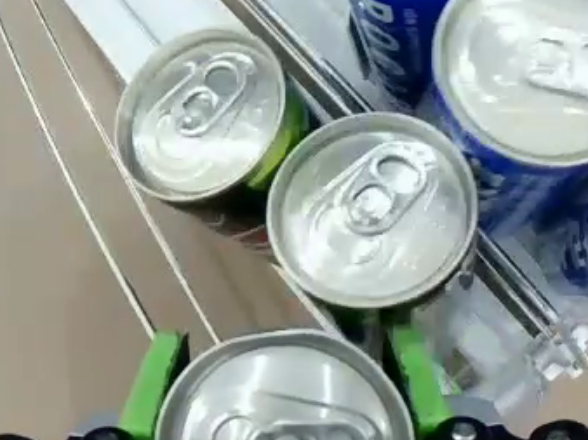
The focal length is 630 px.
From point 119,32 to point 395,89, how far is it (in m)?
0.169

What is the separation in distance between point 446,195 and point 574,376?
0.511 feet

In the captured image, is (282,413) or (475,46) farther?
(475,46)

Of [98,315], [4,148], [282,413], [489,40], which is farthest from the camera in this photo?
[4,148]

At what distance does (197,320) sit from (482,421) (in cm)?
19.7

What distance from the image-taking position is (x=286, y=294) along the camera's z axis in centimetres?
28.6

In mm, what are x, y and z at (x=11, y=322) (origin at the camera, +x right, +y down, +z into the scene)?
(-154, 59, 317)

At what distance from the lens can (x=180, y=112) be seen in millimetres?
167

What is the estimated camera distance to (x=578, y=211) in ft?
0.550

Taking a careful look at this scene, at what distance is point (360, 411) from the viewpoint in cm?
11.0

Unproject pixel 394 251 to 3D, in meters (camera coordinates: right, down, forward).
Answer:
(0.024, 0.008, 0.147)

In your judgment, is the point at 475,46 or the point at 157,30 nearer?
the point at 475,46

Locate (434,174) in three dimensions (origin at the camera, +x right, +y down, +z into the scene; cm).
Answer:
(3.4, -1.1, 14.7)

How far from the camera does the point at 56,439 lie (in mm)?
304

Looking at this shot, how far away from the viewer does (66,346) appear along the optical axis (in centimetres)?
30.8

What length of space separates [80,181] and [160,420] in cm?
23.2

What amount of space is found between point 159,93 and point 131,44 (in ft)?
0.525

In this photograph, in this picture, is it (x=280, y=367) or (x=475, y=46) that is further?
(x=475, y=46)

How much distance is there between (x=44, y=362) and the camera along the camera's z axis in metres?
0.310

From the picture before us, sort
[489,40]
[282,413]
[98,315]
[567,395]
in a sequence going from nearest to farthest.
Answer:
[282,413] → [489,40] → [567,395] → [98,315]

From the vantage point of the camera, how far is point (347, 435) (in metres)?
0.108

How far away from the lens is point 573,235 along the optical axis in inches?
6.99

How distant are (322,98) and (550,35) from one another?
0.162 m
